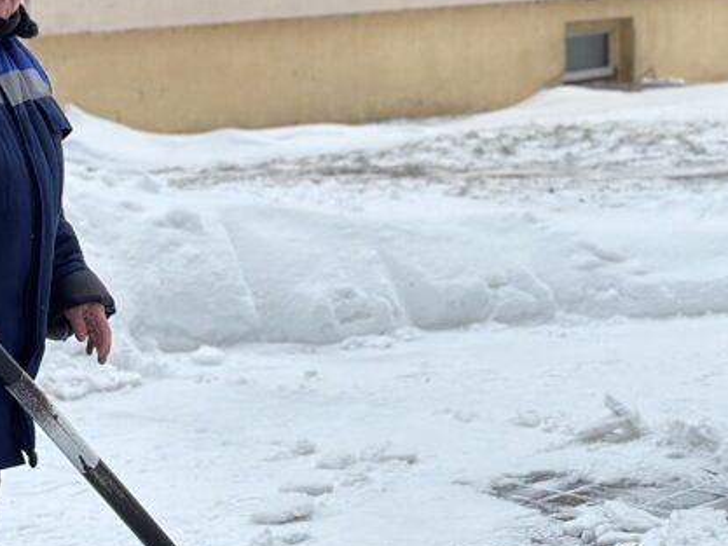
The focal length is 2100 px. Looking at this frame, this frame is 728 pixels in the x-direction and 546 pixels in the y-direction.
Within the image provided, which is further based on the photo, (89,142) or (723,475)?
(89,142)

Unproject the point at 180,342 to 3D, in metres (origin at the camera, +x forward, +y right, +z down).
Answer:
(7.63, -0.67, 0.25)

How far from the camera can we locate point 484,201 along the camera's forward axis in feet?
35.1

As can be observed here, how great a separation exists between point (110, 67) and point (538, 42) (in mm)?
4313

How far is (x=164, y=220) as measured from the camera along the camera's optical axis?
26.4ft

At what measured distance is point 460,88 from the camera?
15.8 meters

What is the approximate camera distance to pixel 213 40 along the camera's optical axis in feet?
46.1

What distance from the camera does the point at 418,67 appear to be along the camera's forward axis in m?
15.5

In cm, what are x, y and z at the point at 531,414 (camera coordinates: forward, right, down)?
(660, 52, 44)

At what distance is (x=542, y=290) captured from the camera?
27.3 feet

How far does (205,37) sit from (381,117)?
1.79 meters

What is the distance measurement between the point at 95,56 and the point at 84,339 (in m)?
9.48

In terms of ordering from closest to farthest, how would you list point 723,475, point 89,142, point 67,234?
point 67,234 < point 723,475 < point 89,142

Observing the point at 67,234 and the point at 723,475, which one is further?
the point at 723,475

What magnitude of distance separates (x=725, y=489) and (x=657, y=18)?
12.2m

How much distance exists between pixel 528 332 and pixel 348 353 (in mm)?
749

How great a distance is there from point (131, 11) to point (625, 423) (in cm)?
756

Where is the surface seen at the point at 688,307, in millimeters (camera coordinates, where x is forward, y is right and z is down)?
(8434, 1283, 135)

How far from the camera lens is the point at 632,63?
17325 millimetres

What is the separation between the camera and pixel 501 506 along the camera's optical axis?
5.60 m

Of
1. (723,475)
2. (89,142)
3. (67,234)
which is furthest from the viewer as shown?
(89,142)

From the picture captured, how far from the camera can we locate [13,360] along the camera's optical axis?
3.65m
